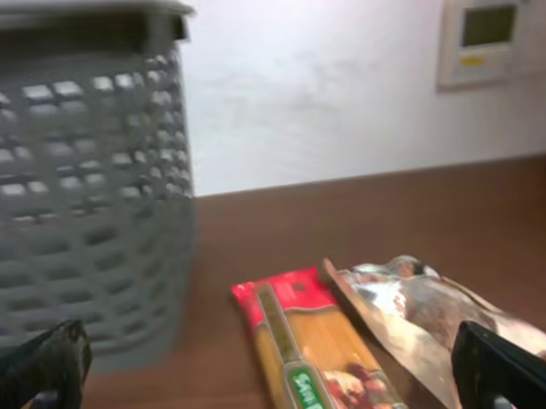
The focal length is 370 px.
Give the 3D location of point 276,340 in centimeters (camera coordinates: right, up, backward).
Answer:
(0.3, -10.9, -29.7)

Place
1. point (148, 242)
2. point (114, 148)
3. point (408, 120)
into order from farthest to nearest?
point (408, 120) > point (148, 242) > point (114, 148)

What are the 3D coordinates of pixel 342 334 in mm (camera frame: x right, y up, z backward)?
(57, -107, -302)

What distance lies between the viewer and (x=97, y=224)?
0.238m

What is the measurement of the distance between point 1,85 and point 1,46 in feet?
0.064

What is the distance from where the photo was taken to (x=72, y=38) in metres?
0.186

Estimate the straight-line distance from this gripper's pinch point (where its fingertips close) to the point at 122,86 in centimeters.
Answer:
18.2

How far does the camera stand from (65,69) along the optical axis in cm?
18.7

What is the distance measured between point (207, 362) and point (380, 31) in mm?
506

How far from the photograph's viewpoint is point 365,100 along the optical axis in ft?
1.949

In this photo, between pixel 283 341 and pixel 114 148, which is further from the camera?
pixel 283 341

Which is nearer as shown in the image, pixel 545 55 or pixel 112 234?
pixel 112 234

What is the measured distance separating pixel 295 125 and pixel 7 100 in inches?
17.90

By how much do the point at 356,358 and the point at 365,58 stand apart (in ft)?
1.480

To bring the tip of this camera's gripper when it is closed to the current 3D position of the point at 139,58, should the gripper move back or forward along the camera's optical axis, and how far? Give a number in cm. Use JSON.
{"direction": "forward", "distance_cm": 12.4}

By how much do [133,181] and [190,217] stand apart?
189mm

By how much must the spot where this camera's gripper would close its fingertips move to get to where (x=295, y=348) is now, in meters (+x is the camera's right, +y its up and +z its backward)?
(0.018, -0.077, -0.191)

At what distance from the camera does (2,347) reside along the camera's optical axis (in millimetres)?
288

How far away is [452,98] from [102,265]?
1.914 feet

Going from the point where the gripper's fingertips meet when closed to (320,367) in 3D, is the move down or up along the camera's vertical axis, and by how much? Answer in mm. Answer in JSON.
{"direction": "down", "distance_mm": 84}

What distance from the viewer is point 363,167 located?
64.6cm

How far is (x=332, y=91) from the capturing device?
0.582 metres

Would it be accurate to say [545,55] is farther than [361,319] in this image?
Yes

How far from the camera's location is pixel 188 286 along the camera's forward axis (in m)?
0.405

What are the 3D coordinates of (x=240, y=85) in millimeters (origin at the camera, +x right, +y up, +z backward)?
(-50, 182, -566)

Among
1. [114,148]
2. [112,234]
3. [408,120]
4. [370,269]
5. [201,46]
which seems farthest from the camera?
[408,120]

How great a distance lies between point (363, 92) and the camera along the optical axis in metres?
0.588
